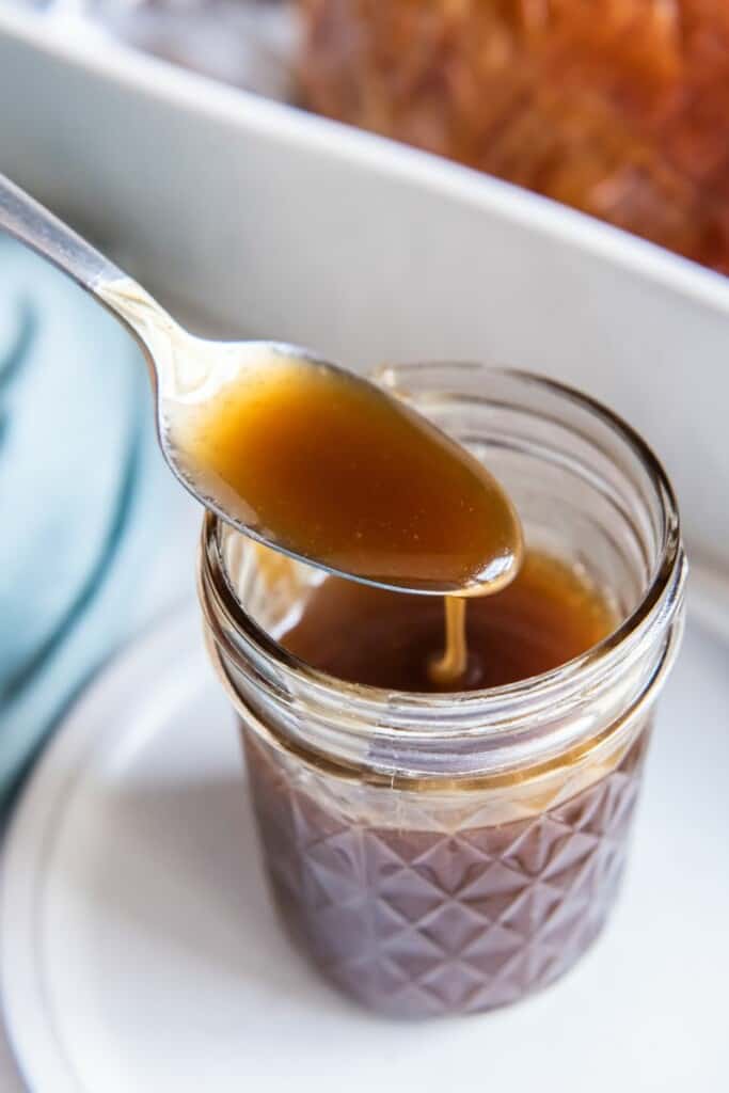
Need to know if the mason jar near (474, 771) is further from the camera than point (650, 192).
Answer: No
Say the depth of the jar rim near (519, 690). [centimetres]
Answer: 29 cm
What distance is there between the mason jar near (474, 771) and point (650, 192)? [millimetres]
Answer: 154 mm
